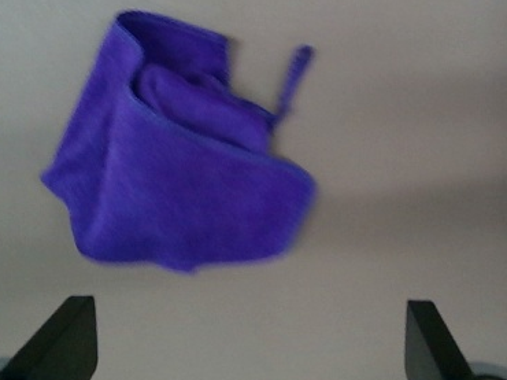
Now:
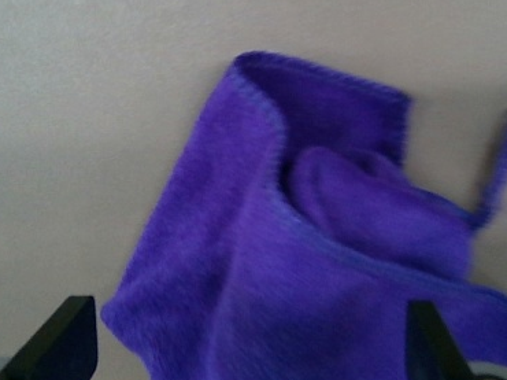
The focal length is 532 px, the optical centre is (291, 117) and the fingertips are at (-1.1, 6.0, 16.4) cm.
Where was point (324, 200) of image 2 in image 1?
[159, 96]
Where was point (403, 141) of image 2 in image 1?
[226, 67]
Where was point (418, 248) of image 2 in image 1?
[229, 131]
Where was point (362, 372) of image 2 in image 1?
[193, 203]
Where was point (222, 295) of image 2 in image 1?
[108, 158]
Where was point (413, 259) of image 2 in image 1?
[226, 137]
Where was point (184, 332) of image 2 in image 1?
[90, 184]
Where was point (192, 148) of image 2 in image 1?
[95, 71]
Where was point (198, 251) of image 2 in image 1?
[98, 135]
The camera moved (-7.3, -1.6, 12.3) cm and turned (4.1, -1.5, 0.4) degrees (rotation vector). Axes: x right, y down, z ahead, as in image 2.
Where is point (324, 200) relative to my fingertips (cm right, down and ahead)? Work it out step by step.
Same point in image 1: (159, 96)
Lens distortion: small
Corrected for the turn = (159, 96) rotated by (-4.1, 1.5, -0.4) degrees = (174, 135)
Parallax in x = 174 - 324 = -150 px
Pixels from centre = 174 - 291 = -117 px
Depth = (focal length · move right - pixels from centre · move ahead) / parallax = (532 · (-7.3) - (-117) · 12.3) / (-150) = (-3883.6 - (-1439.1)) / (-150) = -2444.5 / (-150) = 16.3 cm
Right of the camera = (x - centre x) · depth / focal length = (324 - 291) · 16.3 / 532 = 1.0 cm
Down from the camera = (y - centre y) · depth / focal length = (200 - 117) · 16.3 / 532 = 2.5 cm
Offset = (right, down, depth) - fingertips = (1.0, 2.5, 16.3) - (-1.1, 6.0, 16.4) = (2.1, -3.5, -0.1) cm
Between the fingers? no
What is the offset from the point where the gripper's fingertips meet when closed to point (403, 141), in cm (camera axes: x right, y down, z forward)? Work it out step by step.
Same point in image 1: (226, 67)
Lens distortion: small
Corrected for the turn = (226, 67) rotated by (-4.1, 1.5, -0.4) degrees = (240, 106)
Parallax in x = 240 - 403 = -163 px
Pixels from centre = 240 - 291 = -51 px
Depth = (focal length · move right - pixels from centre · move ahead) / parallax = (532 · (-7.3) - (-51) · 12.3) / (-163) = (-3883.6 - (-627.3)) / (-163) = -3256.3 / (-163) = 20.0 cm
Right of the camera = (x - centre x) · depth / focal length = (403 - 291) · 20.0 / 532 = 4.2 cm
Down from the camera = (y - centre y) · depth / focal length = (141 - 117) · 20.0 / 532 = 0.9 cm
Offset = (right, down, depth) - fingertips = (4.2, 0.9, 20.0) - (-1.1, 6.0, 16.4) = (5.3, -5.1, 3.6) cm
Between the fingers? no
